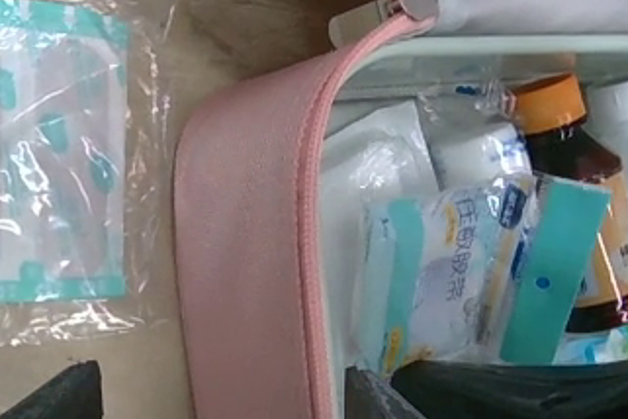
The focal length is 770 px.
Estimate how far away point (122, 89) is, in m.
0.24
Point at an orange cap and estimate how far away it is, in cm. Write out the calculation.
Location: (548, 102)
Opposite edges: (515, 113), (581, 95)
Apparent size = √((581 - 515)² + (113 - 95)²) = 68 px
True size ≈ 2.6 cm
Distance = focal length × true size / apparent size = 770 × 2.6 / 68 = 29.4 cm
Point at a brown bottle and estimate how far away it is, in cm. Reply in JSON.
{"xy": [617, 292], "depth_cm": 29.6}
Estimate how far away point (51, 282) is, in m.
0.23
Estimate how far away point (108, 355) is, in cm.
24.3
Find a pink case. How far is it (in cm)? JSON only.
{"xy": [247, 159], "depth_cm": 20.5}
